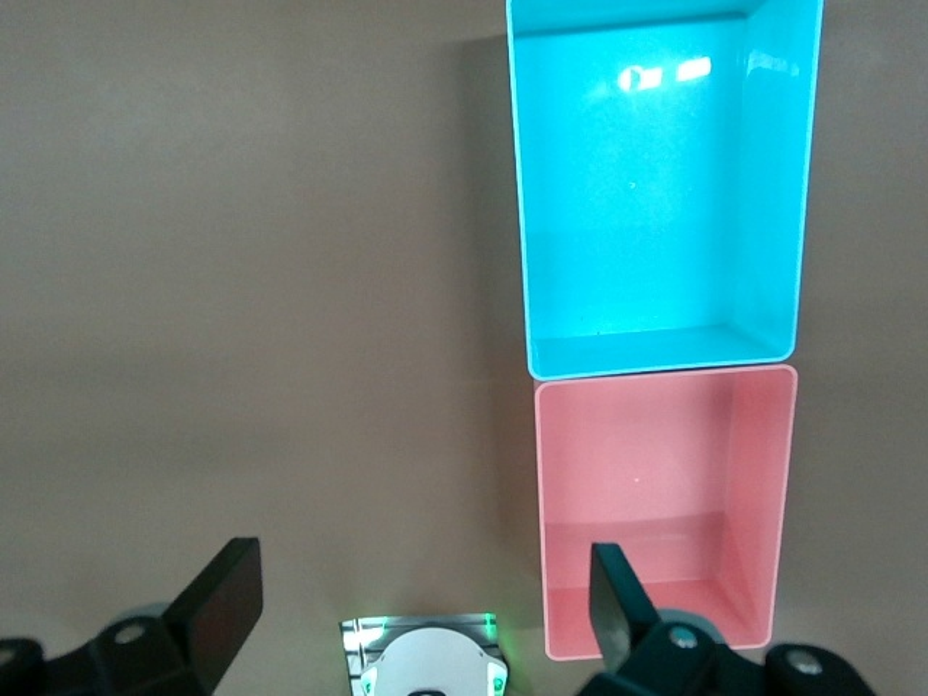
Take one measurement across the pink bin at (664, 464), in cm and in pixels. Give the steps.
True size ~ 25.7 cm
Edge pixels: (541, 518), (783, 507)
Size in the image = sqrt((783 - 541)**2 + (518 - 507)**2) = 242 px
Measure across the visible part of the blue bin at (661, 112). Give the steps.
True size ~ 25.3 cm
Edge pixels: (519, 189), (806, 189)
Size in the image = 806 - 519 = 287 px
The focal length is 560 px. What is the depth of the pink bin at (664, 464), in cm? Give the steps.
Distance from the camera = focal length * true size / size in the image = 560 * 25.7 / 242 = 59.5 cm
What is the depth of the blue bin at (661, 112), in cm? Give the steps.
Distance from the camera = focal length * true size / size in the image = 560 * 25.3 / 287 = 49.4 cm
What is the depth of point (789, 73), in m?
0.465
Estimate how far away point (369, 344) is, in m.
0.608
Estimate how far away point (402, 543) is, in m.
0.676
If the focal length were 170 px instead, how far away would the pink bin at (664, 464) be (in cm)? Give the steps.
Distance from the camera = focal length * true size / size in the image = 170 * 25.7 / 242 = 18.1 cm
